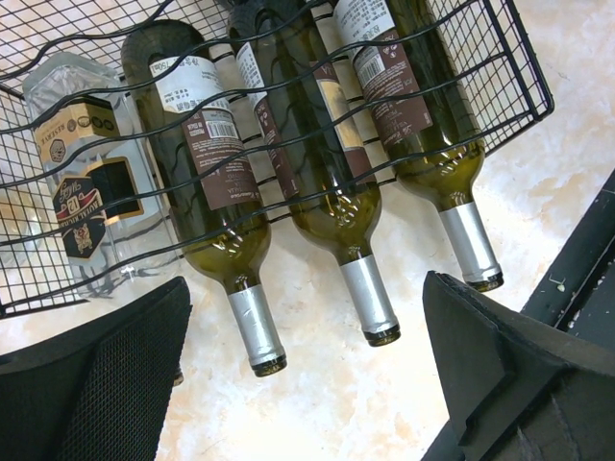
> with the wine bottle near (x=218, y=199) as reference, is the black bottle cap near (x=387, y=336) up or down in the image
down
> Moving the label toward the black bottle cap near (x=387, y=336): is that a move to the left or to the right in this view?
right
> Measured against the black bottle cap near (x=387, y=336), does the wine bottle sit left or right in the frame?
left
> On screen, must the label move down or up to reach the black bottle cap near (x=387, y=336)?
down
